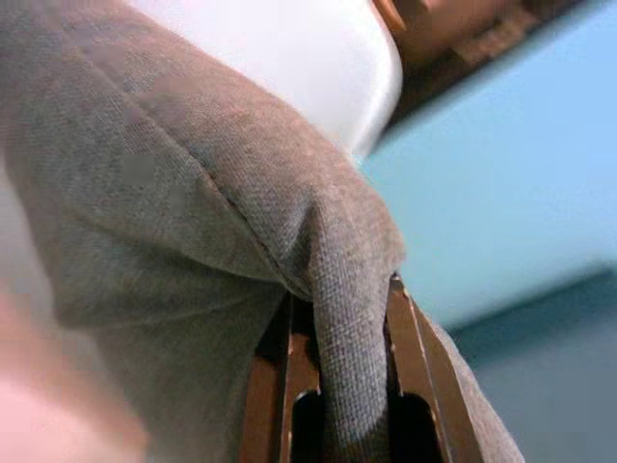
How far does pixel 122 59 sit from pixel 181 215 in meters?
0.056

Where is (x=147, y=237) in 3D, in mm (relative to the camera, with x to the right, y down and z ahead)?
(-44, 2, 106)

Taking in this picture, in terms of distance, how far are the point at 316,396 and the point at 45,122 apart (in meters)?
0.115

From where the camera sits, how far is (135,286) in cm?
12.0

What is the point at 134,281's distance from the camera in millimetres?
119

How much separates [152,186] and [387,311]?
0.209 feet

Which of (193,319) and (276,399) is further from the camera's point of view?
(193,319)

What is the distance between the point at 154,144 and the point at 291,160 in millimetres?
38

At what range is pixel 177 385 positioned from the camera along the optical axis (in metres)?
0.128

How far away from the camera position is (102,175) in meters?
0.107

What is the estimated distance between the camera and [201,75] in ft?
0.347

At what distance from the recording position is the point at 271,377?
2.63 inches

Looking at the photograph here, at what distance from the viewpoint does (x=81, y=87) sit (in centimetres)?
11.4

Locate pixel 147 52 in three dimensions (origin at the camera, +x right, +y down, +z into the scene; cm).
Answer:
(-4.8, -5.2, 11.5)

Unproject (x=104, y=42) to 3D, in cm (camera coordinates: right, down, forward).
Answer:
(-6.4, -5.7, 12.0)

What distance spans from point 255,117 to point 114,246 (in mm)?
62

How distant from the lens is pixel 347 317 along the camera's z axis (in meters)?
0.068

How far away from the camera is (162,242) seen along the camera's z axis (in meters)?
0.103

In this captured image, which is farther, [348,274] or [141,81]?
[141,81]

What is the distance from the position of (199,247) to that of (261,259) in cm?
1.9
